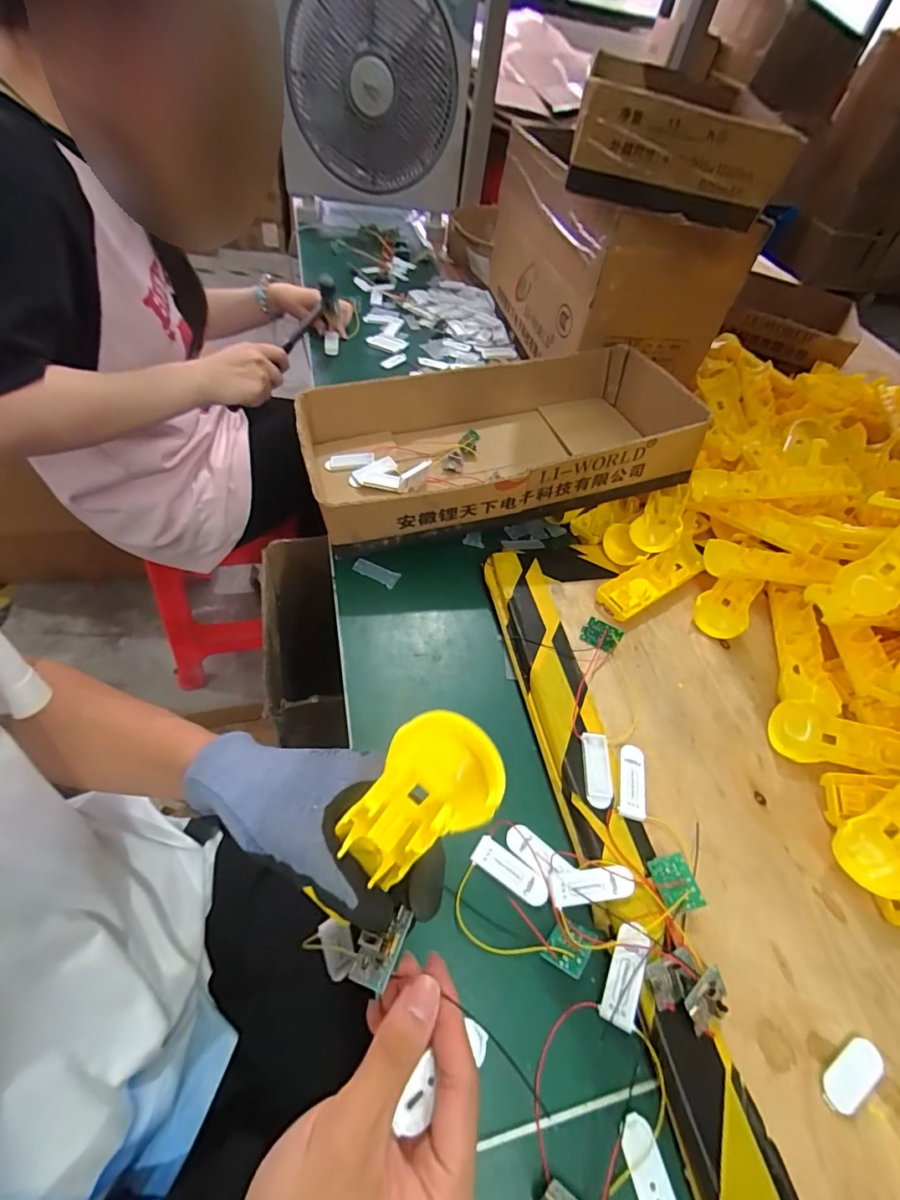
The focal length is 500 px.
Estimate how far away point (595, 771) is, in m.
0.398
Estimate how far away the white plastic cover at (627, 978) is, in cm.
31.9
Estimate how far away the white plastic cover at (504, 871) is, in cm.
35.6
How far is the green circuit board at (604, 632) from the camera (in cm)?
47.7
